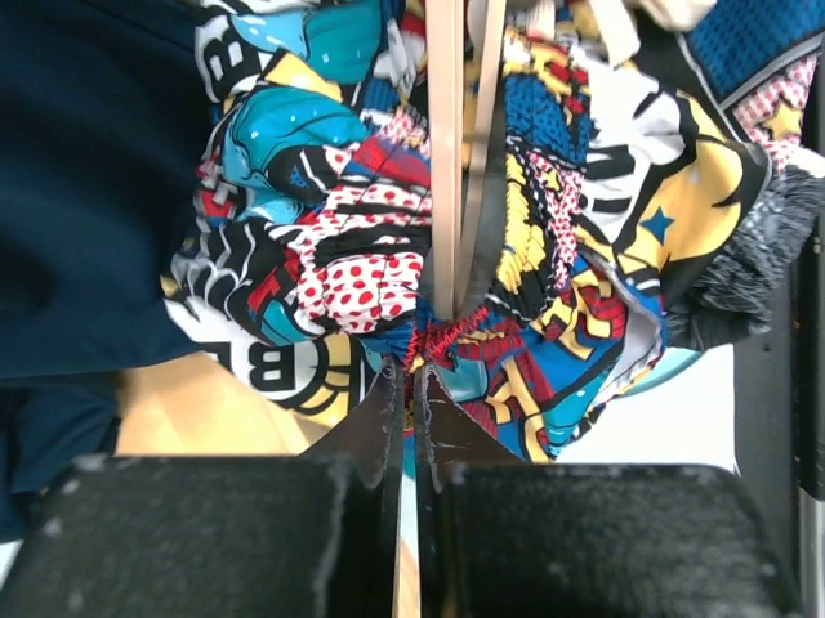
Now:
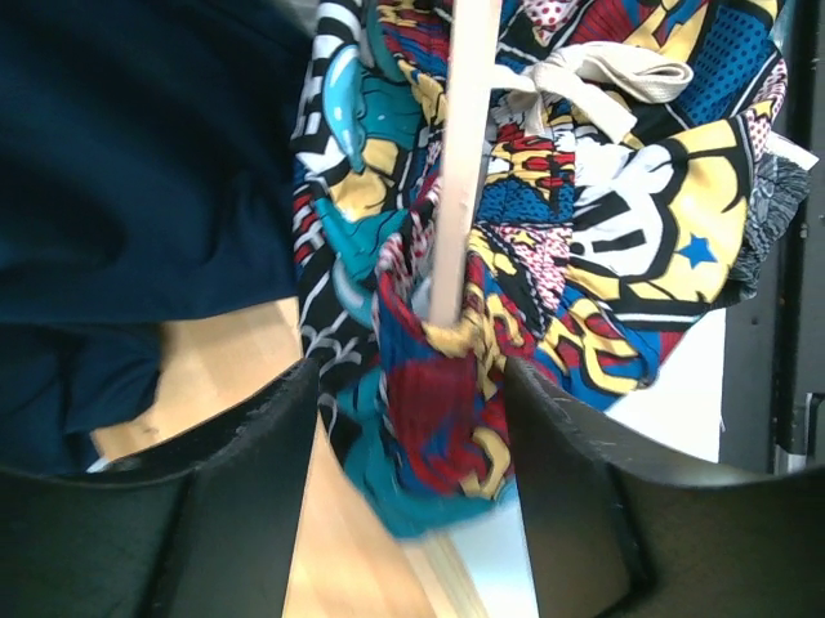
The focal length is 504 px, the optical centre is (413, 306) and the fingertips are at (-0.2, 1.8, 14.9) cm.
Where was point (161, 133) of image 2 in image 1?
[74, 165]
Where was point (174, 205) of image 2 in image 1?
[106, 243]
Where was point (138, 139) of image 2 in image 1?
[44, 173]
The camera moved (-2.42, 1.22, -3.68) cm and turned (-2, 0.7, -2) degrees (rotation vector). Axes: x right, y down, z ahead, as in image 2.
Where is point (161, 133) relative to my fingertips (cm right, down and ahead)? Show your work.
Same point in image 1: (74, 165)
Lens distortion: small
Corrected for the turn = (74, 165) rotated by (2, -0.7, 2) degrees = (67, 132)
Shift in x = 67 - 161 = -94 px
Pixels from centre = 67 - 413 = -346 px
Depth = (focal length · move right - pixels from centre · move ahead) / shift = (504 · (-2.42) - (-346) · (-3.68)) / (-94) = (-1219.68 - 1273.28) / (-94) = -2492.96 / (-94) = 26.5 cm
Right of the camera = (x - centre x) · depth / focal length = (161 - 413) · 26.5 / 504 = -13.2 cm
Down from the camera = (y - centre y) · depth / focal length = (133 - 306) · 26.5 / 504 = -9.1 cm
From the fingertips = (right, down, depth) - fingertips = (-13.2, -9.1, 26.5) - (-0.2, 1.8, 14.9) = (-13.0, -10.9, 11.6) cm
Between the fingers? no
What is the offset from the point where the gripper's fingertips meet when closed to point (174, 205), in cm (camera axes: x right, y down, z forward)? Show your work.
Same point in image 1: (106, 243)
Lens distortion: small
Corrected for the turn = (106, 243) rotated by (2, -0.7, 2) degrees = (99, 214)
Shift in x = 99 - 174 = -75 px
Pixels from centre = 99 - 413 = -314 px
Depth = (focal length · move right - pixels from centre · move ahead) / shift = (504 · (-2.42) - (-314) · (-3.68)) / (-75) = (-1219.68 - 1155.52) / (-75) = -2375.2 / (-75) = 31.7 cm
Right of the camera = (x - centre x) · depth / focal length = (174 - 413) · 31.7 / 504 = -15.0 cm
Down from the camera = (y - centre y) · depth / focal length = (205 - 306) · 31.7 / 504 = -6.4 cm
From the fingertips = (right, down, depth) - fingertips = (-15.0, -6.4, 31.7) - (-0.2, 1.8, 14.9) = (-14.8, -8.2, 16.8) cm
Between the fingers? no
